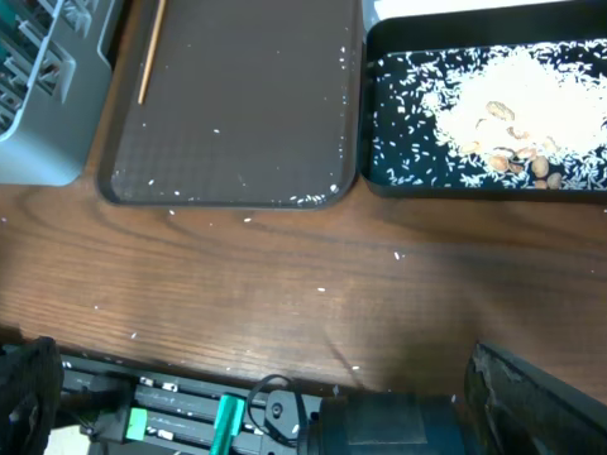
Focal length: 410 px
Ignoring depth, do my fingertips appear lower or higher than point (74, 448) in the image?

Higher.

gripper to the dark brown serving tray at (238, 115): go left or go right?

Left.

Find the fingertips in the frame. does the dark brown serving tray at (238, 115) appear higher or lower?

Higher.

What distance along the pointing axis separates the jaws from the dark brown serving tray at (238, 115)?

Around 40.2 centimetres.

